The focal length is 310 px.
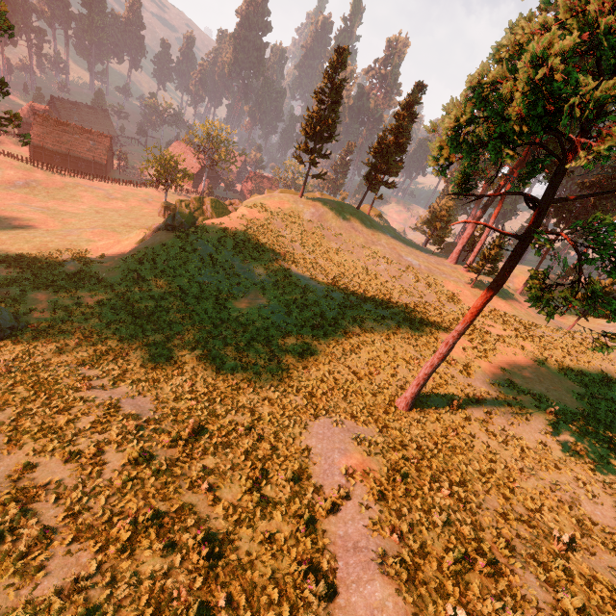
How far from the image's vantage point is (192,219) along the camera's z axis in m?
31.0

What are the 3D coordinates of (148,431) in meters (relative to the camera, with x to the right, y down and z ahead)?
(-6.57, 5.10, 12.70)

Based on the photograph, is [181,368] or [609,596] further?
[181,368]

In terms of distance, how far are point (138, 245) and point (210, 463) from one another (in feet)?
84.7

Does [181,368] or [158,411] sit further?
[181,368]

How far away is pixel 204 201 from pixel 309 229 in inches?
487

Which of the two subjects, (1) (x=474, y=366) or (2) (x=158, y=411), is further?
(1) (x=474, y=366)

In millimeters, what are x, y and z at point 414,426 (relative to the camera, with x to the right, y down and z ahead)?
(5463, 6106, 15820)

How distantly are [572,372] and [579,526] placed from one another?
1509 cm

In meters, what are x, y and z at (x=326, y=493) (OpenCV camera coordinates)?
(0.68, 6.72, 11.17)

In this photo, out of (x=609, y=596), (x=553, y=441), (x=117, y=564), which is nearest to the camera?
(x=117, y=564)

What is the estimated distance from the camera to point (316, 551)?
9.11 metres

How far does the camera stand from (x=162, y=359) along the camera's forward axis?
60.9ft

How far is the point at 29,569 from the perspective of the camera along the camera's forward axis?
723 centimetres

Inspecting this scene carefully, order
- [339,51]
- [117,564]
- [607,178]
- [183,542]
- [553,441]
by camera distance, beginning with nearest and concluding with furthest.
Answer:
[117,564]
[183,542]
[553,441]
[339,51]
[607,178]

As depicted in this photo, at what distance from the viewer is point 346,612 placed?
302 inches

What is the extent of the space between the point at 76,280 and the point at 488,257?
134 feet

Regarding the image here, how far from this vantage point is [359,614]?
7555mm

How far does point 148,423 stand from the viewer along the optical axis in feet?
43.0

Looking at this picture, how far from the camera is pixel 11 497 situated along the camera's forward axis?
8.91 meters

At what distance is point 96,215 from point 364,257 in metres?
39.0

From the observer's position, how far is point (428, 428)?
15898 mm

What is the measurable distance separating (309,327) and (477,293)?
25109 mm
